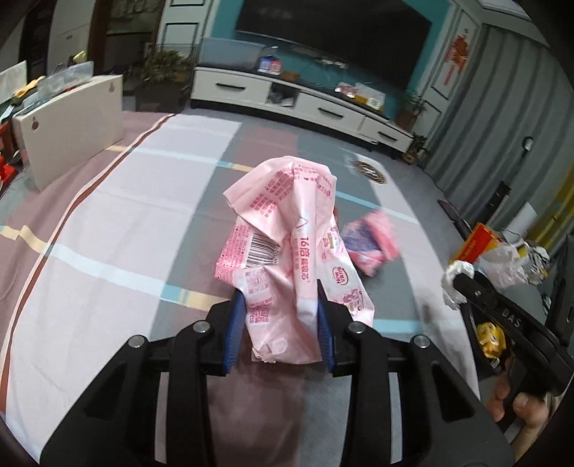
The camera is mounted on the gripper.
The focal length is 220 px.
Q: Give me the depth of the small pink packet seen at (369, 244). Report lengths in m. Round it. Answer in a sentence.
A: The small pink packet seen at (369, 244) sits 0.21 m from the camera.
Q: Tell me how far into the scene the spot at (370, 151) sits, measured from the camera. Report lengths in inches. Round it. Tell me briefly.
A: The depth of the spot at (370, 151) is 74 in.
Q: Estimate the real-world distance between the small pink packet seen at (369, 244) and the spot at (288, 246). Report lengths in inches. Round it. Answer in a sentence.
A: Going straight from the small pink packet seen at (369, 244) to the spot at (288, 246) covers 5 in.
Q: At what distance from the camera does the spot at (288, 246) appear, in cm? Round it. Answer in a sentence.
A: The range from the camera to the spot at (288, 246) is 11 cm.
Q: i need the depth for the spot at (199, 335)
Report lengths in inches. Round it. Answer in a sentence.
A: From the viewpoint of this photo, the spot at (199, 335) is 3 in away.
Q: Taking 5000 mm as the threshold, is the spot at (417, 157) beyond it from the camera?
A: No.
